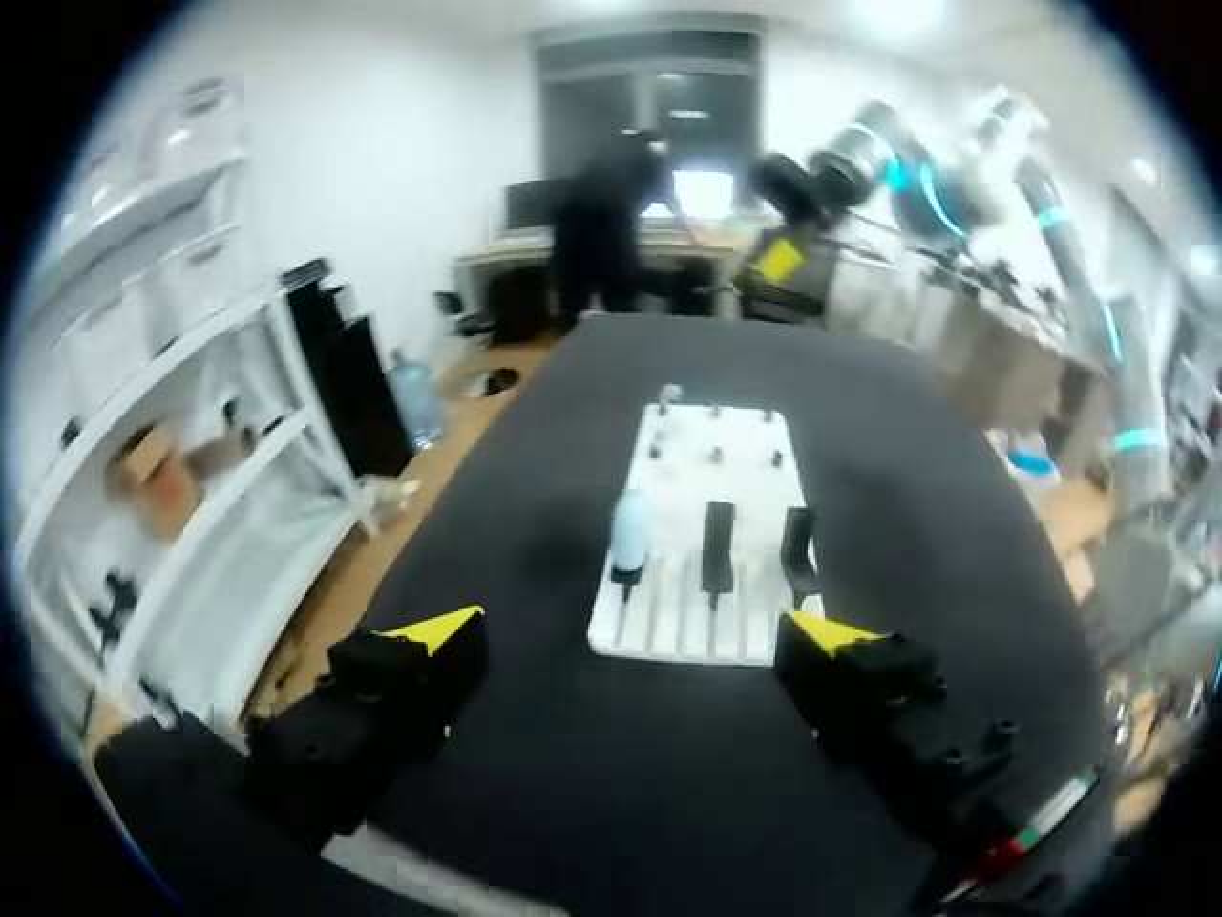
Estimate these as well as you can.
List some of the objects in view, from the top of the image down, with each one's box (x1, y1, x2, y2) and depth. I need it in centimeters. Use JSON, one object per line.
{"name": "computer monitor", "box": [640, 170, 735, 222], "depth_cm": 188.4}
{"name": "computer monitor", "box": [506, 180, 563, 233], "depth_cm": 215.3}
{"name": "wooden desk", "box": [454, 231, 745, 317], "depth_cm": 225.4}
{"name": "black office chair", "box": [433, 290, 519, 399], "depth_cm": 220.1}
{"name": "light blue bottle", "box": [388, 350, 445, 451], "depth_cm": 158.2}
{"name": "white plastic tray", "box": [588, 403, 806, 667], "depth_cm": 38.2}
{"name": "black handled tool", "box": [701, 502, 735, 611], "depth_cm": 27.4}
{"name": "black handled tool", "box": [781, 508, 821, 609], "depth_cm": 25.0}

